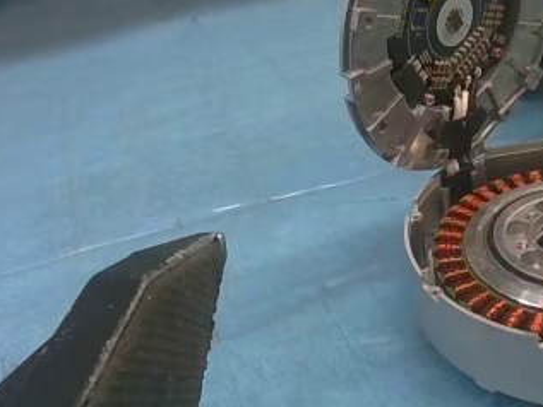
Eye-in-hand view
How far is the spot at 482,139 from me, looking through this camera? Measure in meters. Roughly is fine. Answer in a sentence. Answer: Relative to the camera, the spot at 482,139 sits at a depth of 0.22 m.
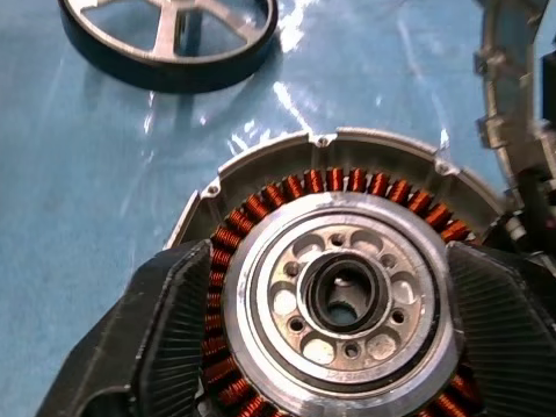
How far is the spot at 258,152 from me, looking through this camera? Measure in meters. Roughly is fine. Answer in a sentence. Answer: Relative to the camera, the spot at 258,152 sits at a depth of 0.13 m.
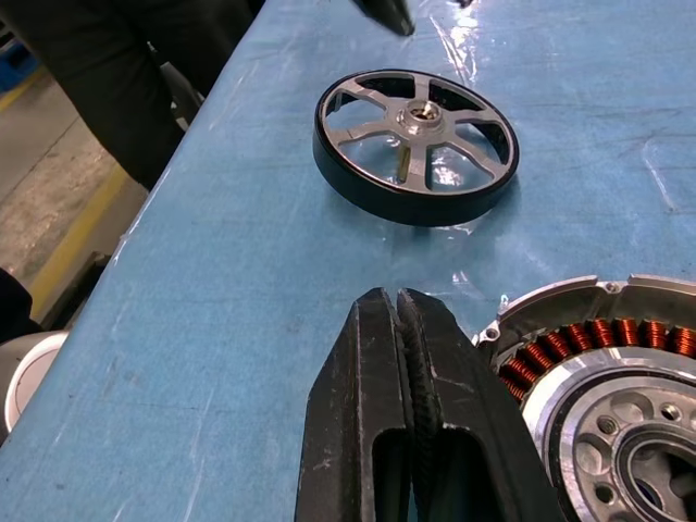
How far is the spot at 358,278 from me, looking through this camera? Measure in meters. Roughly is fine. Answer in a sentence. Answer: Relative to the camera, the spot at 358,278 sits at a depth of 0.16 m.
